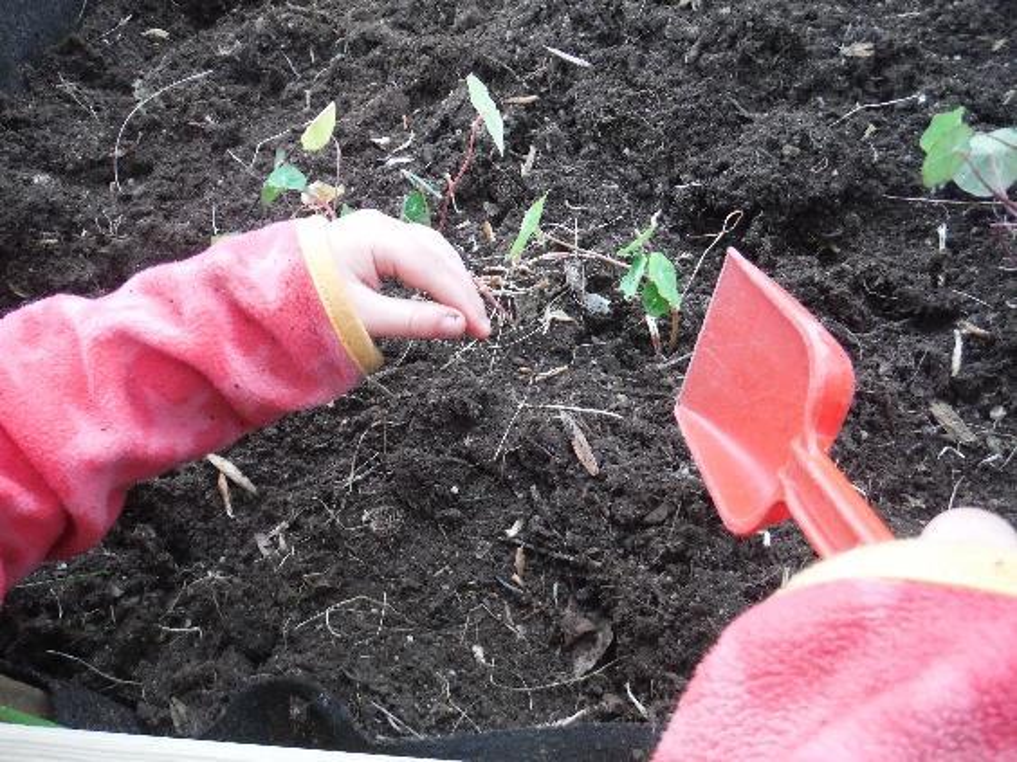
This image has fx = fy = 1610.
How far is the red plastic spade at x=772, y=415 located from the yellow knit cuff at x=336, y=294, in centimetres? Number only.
20
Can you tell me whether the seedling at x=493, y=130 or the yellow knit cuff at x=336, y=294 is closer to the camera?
yellow knit cuff
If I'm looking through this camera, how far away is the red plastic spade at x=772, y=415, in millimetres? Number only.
696
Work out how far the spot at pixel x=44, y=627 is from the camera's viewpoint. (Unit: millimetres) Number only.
814
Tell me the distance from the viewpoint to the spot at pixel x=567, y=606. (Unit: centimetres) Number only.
81
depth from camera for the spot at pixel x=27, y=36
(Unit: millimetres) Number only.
1066
